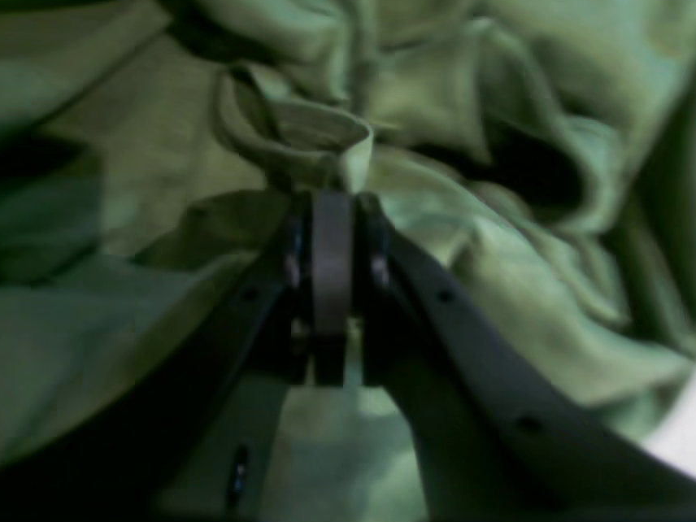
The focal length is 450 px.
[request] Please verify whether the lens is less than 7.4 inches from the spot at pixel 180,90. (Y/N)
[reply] Y
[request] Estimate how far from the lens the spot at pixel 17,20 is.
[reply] 4.6 inches
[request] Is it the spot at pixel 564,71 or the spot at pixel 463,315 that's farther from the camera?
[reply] The spot at pixel 564,71
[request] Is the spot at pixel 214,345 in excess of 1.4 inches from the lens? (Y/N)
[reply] Y
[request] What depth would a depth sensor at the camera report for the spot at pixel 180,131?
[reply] 5.0 inches
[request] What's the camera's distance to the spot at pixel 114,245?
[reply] 5.3 inches
